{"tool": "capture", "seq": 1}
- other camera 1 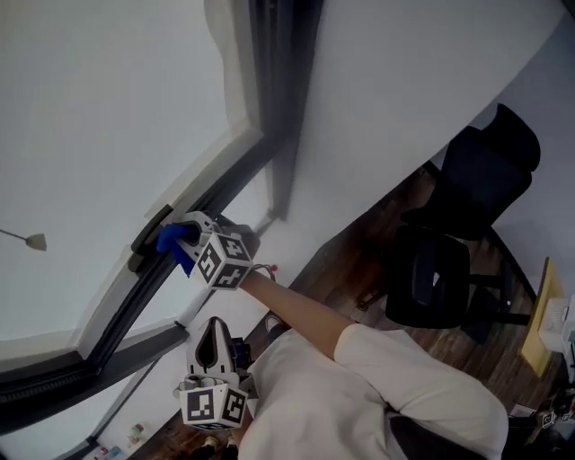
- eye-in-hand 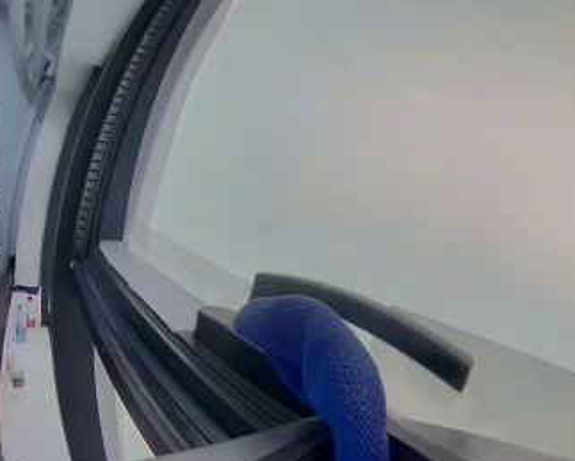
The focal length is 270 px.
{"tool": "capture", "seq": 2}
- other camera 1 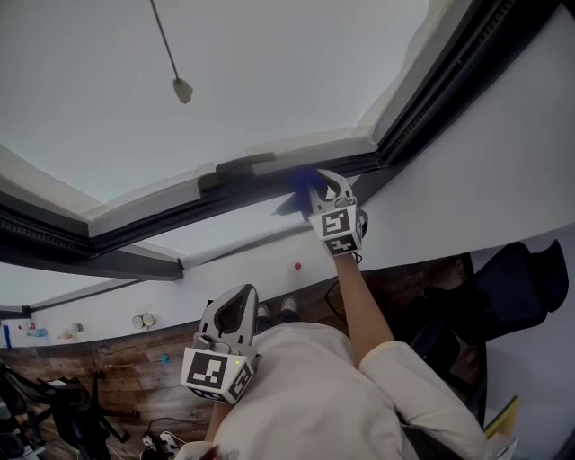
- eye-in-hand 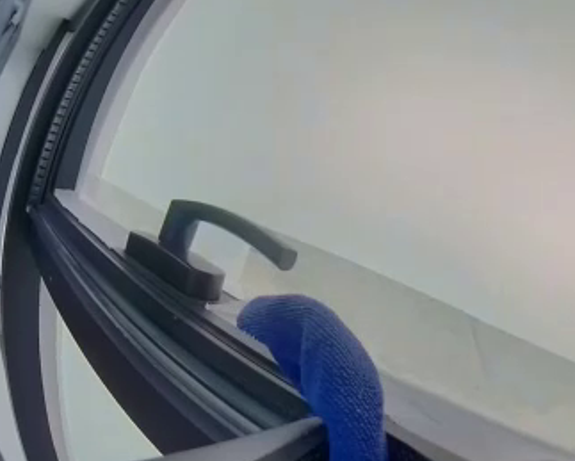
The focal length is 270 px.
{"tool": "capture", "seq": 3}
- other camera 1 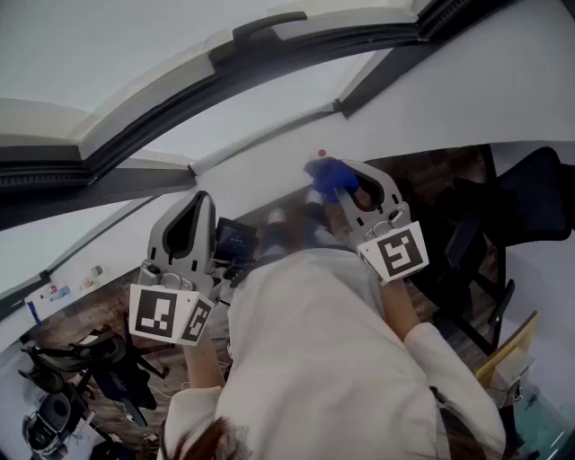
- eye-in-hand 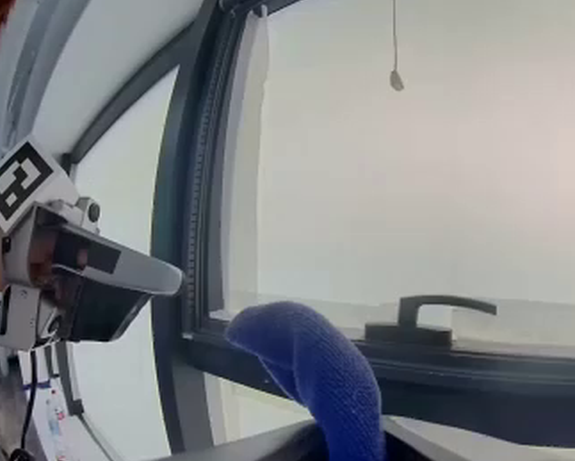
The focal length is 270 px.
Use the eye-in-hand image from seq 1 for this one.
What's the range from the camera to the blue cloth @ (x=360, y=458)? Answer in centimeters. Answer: Approximately 5.9 cm
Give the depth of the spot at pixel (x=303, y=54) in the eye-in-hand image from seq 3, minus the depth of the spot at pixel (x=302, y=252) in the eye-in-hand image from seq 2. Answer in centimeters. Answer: 36.8 cm
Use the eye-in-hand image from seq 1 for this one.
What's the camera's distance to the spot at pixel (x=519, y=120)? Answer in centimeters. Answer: Approximately 10.4 cm
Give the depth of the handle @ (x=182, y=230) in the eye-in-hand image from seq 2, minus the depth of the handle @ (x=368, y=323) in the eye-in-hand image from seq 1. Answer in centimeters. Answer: 11.6 cm
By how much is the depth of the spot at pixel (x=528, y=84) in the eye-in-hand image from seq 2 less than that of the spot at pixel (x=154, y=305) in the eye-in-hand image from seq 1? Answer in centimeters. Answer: 10.1 cm
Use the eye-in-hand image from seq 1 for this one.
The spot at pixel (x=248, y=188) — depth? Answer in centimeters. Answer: Approximately 23.9 cm
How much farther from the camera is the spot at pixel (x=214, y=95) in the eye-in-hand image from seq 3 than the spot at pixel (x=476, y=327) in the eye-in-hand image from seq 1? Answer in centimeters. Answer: 49.6 cm
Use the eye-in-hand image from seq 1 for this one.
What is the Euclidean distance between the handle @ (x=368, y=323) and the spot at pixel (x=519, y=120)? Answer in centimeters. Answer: Approximately 12.8 cm
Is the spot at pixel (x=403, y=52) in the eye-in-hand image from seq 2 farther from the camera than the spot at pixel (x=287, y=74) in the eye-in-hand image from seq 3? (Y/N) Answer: N
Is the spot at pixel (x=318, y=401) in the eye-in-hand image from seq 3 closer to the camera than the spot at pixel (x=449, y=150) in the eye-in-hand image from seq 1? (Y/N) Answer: Y
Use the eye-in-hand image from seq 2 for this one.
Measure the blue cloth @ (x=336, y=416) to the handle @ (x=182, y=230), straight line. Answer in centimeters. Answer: Approximately 18.6 cm
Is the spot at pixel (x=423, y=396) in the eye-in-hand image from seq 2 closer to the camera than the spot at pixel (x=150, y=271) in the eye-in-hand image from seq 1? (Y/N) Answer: Y
